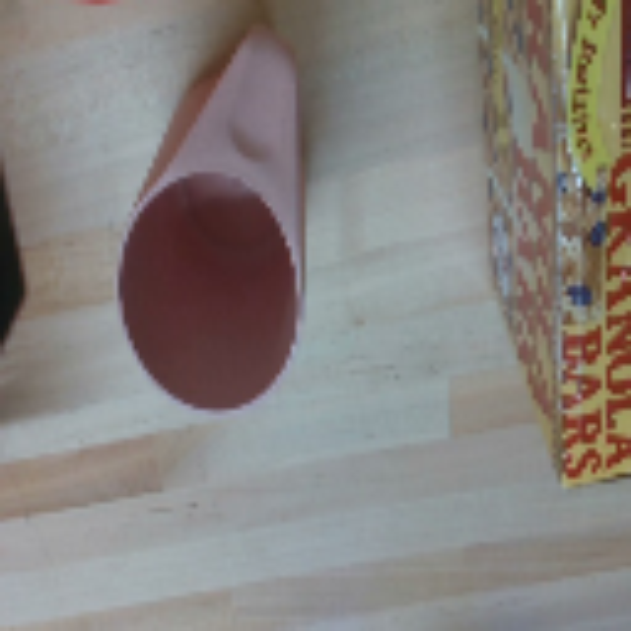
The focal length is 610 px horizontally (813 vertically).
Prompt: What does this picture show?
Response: A pink cup-like container and a yellow box of granola bars on a light wooden surface.

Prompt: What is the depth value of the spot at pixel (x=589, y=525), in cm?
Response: approx. 43 centimeters

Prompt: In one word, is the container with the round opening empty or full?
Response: Empty

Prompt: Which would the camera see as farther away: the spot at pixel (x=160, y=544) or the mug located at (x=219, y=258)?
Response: the spot at pixel (x=160, y=544)

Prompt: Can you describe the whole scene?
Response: A pink, hollow, cup-like container sits on a pale wooden surface made of joined strips, with its opening facing the camera. On the right is part of a yellow box with red lettering that includes the words "granola bars". A dark object is cut off at the left edge, and a bit of something red shows at the top.

